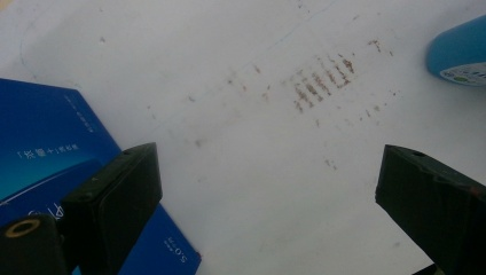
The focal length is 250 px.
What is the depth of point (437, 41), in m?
0.238
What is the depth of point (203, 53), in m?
0.268
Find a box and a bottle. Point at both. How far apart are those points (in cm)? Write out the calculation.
Box: at (39, 149), depth ≈ 19.1 cm
Bottle: at (462, 52), depth ≈ 20.4 cm
Gap in the image plane ≈ 34.8 cm
Depth gap = 20.4 - 19.1 = 1.3 cm
Total distance = sqrt(gap in the image plane^2 + depth gap^2) = sqrt(34.8^2 + 1.3^2) = 34.8 cm
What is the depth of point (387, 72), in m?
0.257
